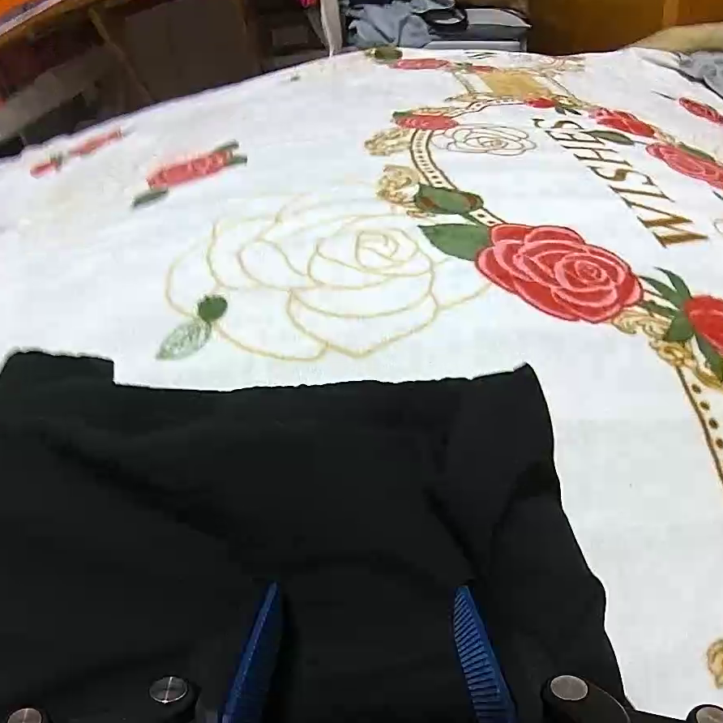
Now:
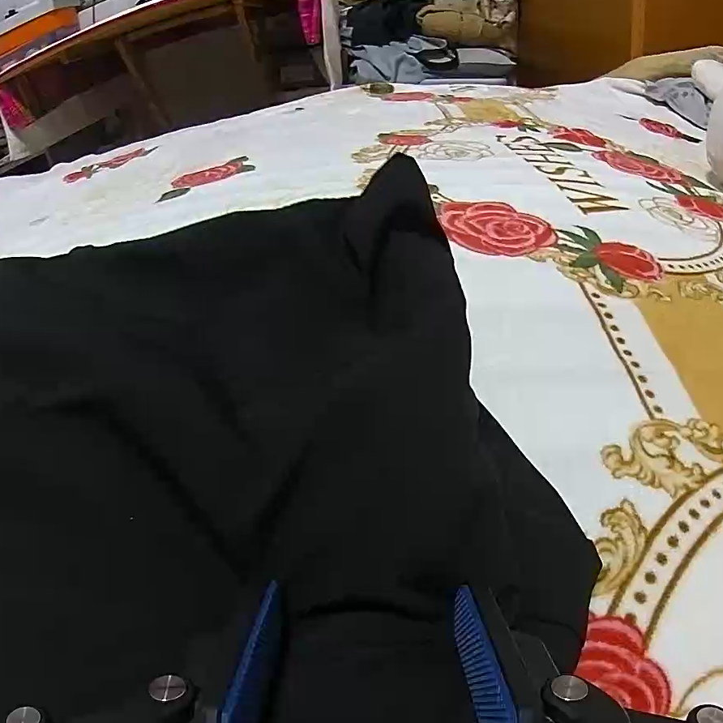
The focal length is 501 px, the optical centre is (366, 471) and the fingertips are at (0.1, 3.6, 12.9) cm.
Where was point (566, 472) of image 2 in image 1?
[668, 680]
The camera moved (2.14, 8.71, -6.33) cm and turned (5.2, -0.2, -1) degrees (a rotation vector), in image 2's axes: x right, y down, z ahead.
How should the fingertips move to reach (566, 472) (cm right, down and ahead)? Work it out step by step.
In image 1: (668, 680)
Lens distortion: too large to triangulate
Depth ≈ 19.1 cm
Right of the camera ≈ 8.1 cm
Down from the camera ≈ 0.0 cm
From the fingertips = (right, down, depth) − fingertips = (8.1, 0.0, 19.1) − (0.1, 3.6, 12.9) = (8.0, -3.6, 6.2) cm
Between the fingers? no
